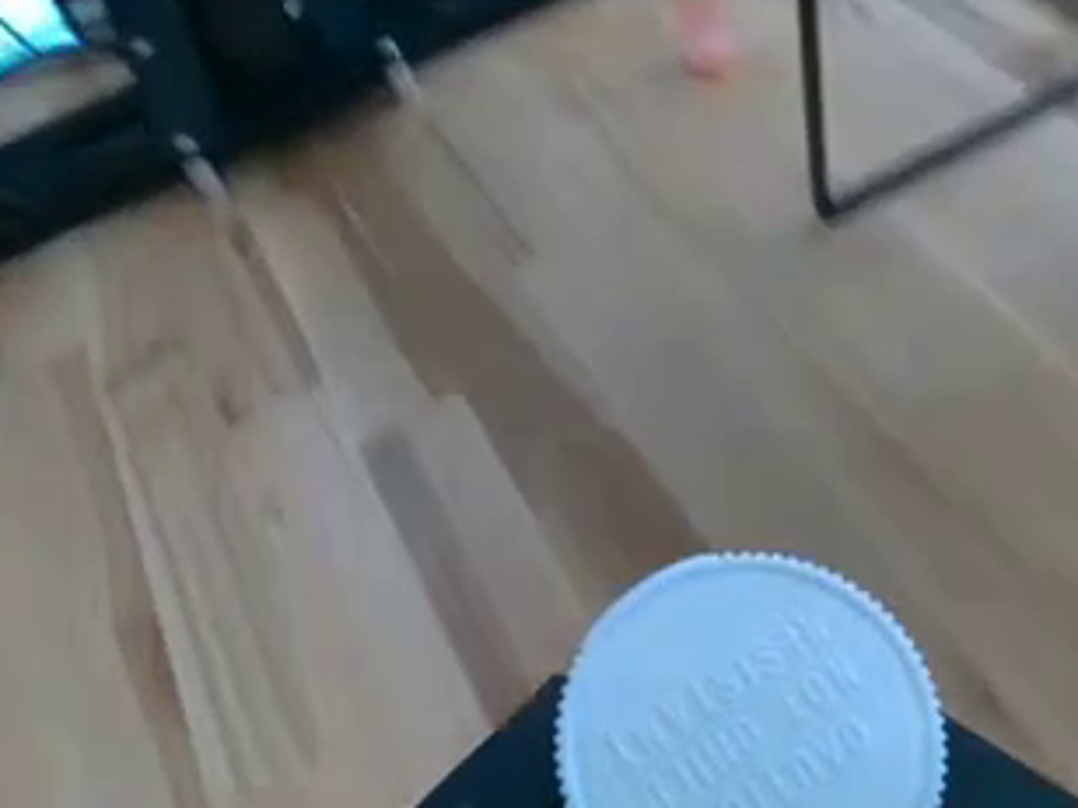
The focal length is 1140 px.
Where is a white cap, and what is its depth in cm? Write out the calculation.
Location: (750, 750)
Endpoints: (558, 752), (943, 752)
Span in the image = 943 - 558 = 385 px
Real span ~ 2.6 cm
Depth = focal length * real span / span in the image = 1140 * 2.6 / 385 = 7.7 cm
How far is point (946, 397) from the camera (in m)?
0.378
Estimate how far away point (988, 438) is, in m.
0.365
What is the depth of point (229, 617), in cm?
38.6
